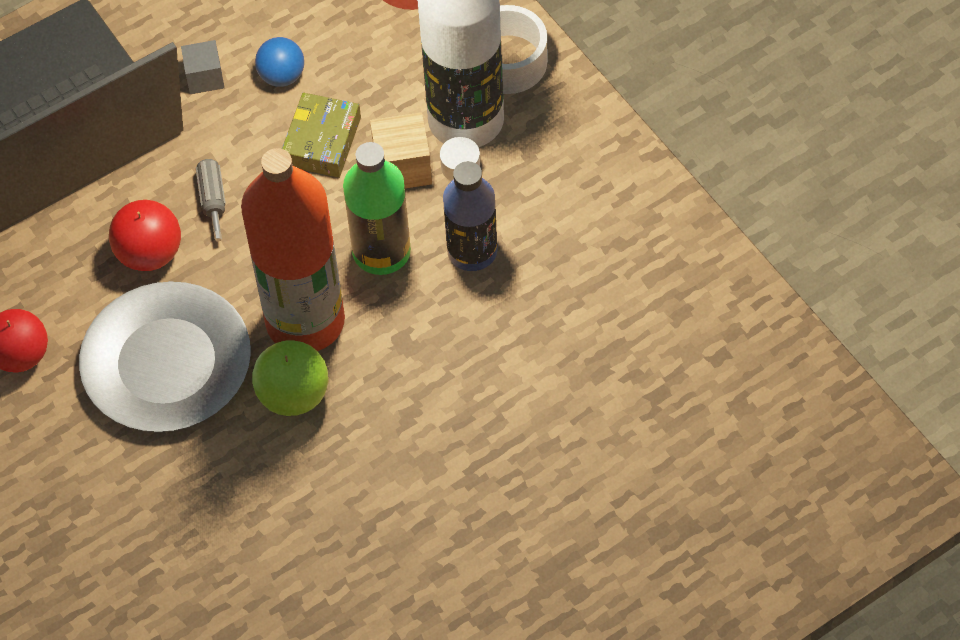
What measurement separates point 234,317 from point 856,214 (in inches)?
49.37

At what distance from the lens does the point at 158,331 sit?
270.5 cm

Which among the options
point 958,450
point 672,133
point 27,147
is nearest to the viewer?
point 27,147

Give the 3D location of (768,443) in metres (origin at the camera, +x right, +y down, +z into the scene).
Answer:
(0.306, 0.131, 2.618)

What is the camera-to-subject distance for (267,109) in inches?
112.40

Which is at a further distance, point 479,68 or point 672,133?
point 672,133

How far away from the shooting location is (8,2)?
12.720 feet

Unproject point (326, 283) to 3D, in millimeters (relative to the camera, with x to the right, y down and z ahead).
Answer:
(-161, -38, 2595)

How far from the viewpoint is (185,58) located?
284.5 cm

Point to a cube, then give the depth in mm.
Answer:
(202, 67), 2838 mm

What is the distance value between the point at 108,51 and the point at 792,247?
1164 millimetres

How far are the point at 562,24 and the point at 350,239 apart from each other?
1.192 metres

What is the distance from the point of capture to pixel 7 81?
2.871 metres

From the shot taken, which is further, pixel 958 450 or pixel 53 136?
pixel 958 450

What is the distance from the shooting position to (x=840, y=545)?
255.6cm

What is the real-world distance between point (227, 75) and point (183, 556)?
24.22 inches

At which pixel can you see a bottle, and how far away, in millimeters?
[470, 218], 2643 millimeters

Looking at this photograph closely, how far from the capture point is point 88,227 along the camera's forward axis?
2.781 m

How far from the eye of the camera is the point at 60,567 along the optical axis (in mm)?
2570
